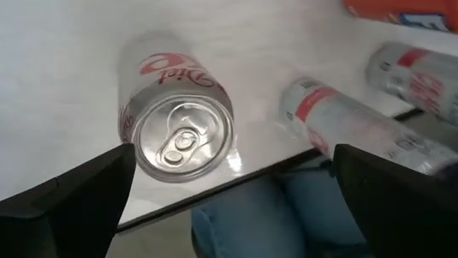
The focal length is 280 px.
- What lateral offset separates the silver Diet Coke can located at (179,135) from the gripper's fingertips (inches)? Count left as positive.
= 0.9
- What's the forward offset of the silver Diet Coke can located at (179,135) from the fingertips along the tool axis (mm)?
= 24
